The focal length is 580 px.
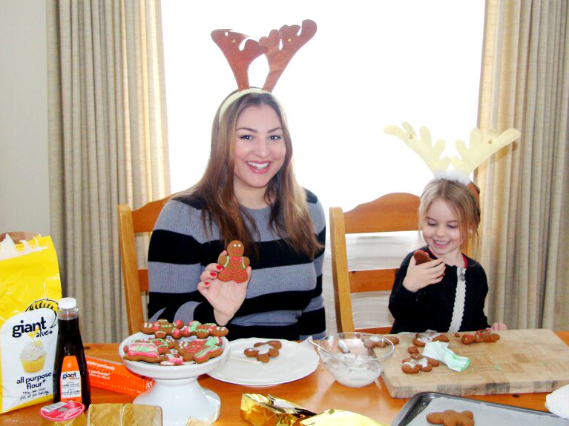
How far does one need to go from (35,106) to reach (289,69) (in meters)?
1.11

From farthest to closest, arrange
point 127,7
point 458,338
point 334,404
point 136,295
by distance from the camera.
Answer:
point 127,7, point 136,295, point 458,338, point 334,404

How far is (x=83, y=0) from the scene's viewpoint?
7.70ft

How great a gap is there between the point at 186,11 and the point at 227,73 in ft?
1.04

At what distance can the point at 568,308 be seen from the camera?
2771 millimetres

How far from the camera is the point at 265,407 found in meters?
0.95

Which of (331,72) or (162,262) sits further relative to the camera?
(331,72)

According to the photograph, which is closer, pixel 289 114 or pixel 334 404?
pixel 334 404

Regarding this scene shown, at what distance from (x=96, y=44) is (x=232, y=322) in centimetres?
140

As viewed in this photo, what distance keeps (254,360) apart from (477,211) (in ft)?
2.65

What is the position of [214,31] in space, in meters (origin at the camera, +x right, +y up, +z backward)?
(-0.19, 0.48, -1.55)

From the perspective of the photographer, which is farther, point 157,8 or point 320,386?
point 157,8

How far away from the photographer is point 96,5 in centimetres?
234

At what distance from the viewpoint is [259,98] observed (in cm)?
158

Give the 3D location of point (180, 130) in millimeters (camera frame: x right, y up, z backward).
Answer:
(-463, 367, -2608)

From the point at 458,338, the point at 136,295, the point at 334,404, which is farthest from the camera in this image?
the point at 136,295

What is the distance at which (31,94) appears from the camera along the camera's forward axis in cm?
251

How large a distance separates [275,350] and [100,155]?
5.05 feet

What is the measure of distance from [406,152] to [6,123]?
1.76 m

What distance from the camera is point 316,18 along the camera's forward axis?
2.60 metres

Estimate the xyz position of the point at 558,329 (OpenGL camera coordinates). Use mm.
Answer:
(1341, -570, -2824)

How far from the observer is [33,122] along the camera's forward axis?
2.52 metres

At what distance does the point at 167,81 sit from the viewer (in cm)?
258
